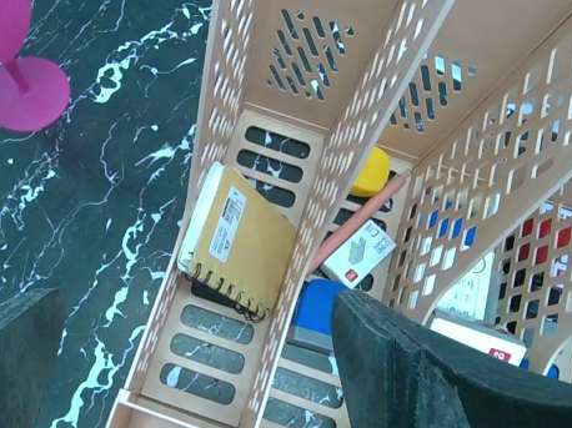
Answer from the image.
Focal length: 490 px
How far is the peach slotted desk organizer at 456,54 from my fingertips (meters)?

0.25

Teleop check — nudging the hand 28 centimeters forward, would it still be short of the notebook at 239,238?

no

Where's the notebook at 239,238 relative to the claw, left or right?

right

